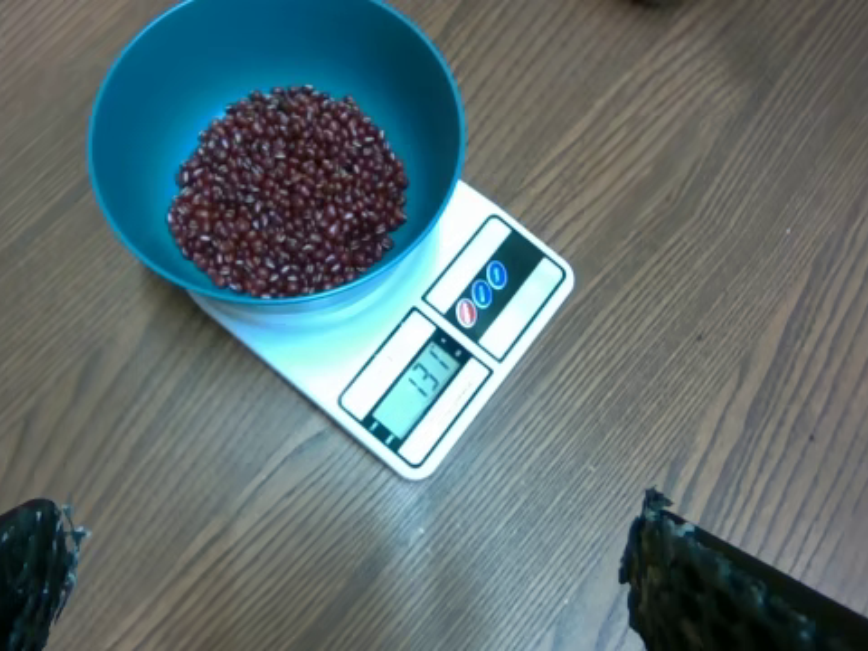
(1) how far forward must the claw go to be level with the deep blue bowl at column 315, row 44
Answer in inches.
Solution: The deep blue bowl at column 315, row 44 is 10.8 inches ahead.
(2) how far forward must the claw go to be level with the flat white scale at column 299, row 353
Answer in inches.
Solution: The flat white scale at column 299, row 353 is 7.9 inches ahead.
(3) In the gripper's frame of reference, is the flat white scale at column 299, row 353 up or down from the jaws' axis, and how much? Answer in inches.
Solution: It's 3.0 inches down.
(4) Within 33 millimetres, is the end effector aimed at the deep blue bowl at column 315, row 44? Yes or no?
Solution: No
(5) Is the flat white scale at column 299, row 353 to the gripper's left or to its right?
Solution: Going by the photo, left.
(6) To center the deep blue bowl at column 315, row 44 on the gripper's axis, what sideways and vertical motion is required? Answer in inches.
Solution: The gripper should go 0.8 inches left and 2.8 inches up.
